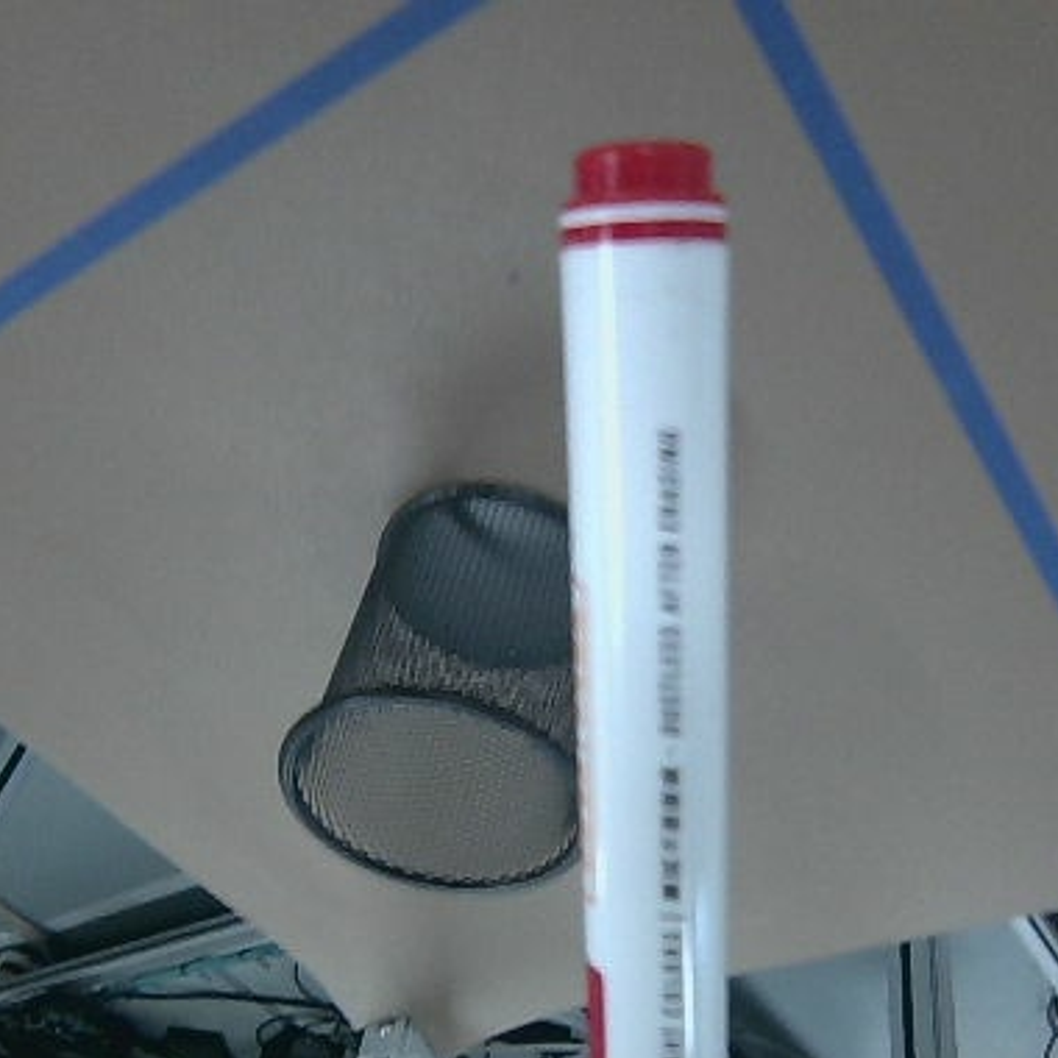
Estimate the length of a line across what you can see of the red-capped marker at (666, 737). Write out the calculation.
Physical size: about 1.4 cm
Endpoints: (577, 737), (728, 737)
Size in the image = 728 - 577 = 151 px
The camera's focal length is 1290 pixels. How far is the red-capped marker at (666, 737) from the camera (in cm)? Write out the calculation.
Distance from the camera = focal length * physical size / size in the image = 1290 * 1.4 / 151 = 12.0 cm
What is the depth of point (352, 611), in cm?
46.2
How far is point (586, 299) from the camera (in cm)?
10.9
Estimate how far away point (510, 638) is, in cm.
40.9
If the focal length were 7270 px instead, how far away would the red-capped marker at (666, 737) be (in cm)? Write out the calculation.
Distance from the camera = focal length * physical size / size in the image = 7270 * 1.4 / 151 = 67.4 cm
